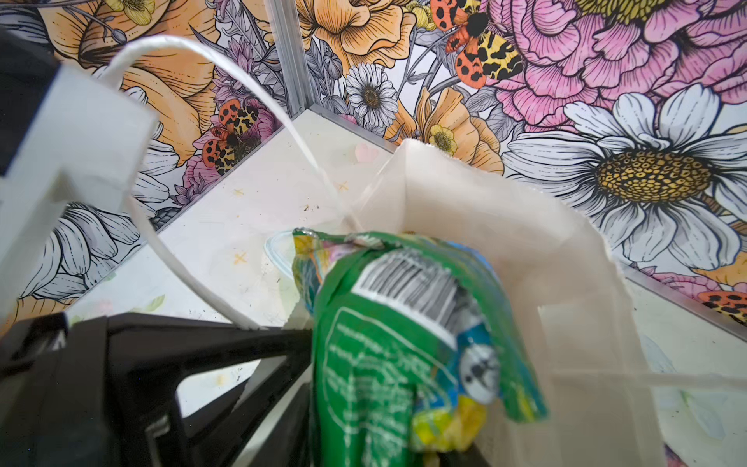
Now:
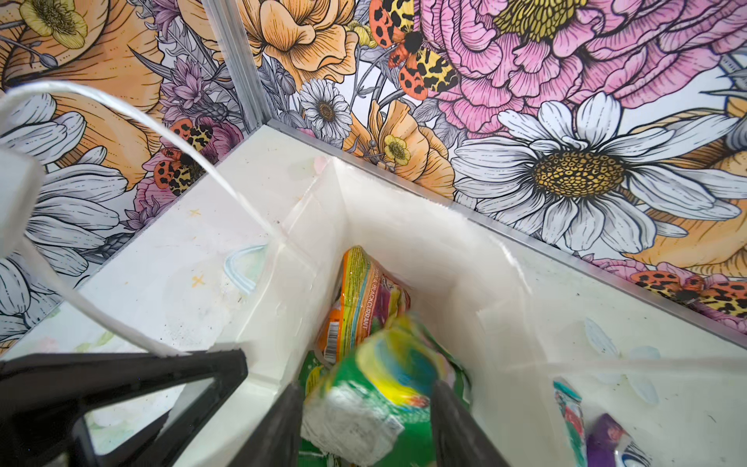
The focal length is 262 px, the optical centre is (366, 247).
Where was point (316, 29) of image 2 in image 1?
[372, 10]
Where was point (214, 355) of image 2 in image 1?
[289, 332]
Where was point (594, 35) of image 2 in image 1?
[699, 17]
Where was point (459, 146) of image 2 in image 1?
[514, 140]
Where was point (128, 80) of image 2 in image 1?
[186, 58]
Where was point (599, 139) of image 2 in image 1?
[686, 138]
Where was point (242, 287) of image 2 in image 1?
[280, 268]
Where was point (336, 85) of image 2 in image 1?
[386, 70]
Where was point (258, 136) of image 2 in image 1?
[300, 120]
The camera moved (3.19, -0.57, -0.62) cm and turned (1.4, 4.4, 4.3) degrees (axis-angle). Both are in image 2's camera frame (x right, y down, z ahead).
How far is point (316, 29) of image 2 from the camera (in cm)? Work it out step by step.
Match in image 1: (372, 10)
Lens distortion: small, but non-square pixels can throw off triangulation
Depth ≈ 42.5 cm
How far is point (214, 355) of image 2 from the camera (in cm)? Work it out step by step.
Match in image 1: (289, 332)
Lens distortion: small, but non-square pixels can throw off triangulation
Depth ≈ 12.8 cm
